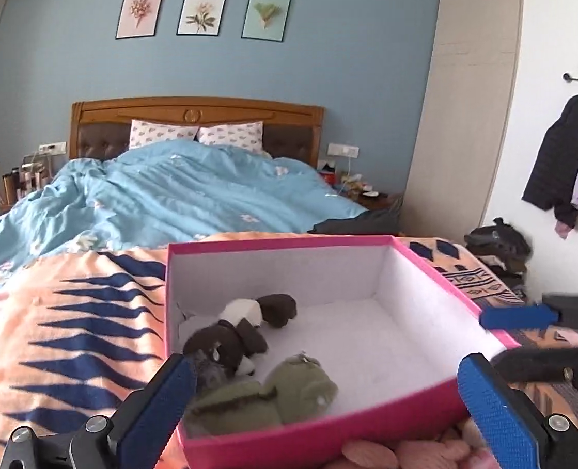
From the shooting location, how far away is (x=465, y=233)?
1.922m

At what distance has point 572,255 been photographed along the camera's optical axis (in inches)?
44.57

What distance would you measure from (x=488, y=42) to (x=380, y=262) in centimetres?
216.2

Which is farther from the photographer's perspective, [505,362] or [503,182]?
[503,182]

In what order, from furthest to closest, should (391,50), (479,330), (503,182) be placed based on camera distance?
(391,50), (503,182), (479,330)

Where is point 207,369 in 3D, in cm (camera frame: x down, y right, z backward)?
(11.4, -7.2, -25.0)

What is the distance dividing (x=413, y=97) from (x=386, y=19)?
2.253 ft

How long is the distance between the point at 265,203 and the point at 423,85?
6.257 ft

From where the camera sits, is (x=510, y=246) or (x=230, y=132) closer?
(x=510, y=246)

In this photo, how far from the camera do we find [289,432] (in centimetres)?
15.0

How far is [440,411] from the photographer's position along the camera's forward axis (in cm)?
20.0

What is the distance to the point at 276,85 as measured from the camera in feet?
6.771

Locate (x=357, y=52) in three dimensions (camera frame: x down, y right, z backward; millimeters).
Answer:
(-1370, 462, -2058)

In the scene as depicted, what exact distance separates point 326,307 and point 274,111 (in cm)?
191.7

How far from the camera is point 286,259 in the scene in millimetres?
382

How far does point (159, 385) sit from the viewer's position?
8.0 cm

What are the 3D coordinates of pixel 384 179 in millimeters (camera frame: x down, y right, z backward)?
(-455, 761, -2488)

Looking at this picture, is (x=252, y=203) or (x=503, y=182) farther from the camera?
(x=503, y=182)

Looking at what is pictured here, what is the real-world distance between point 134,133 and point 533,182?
2.386 m

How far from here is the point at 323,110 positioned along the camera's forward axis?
7.164 ft

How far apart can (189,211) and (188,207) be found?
0.037 m

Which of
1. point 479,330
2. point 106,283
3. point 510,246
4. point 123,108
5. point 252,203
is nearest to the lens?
point 479,330

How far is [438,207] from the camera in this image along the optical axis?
2.178 metres
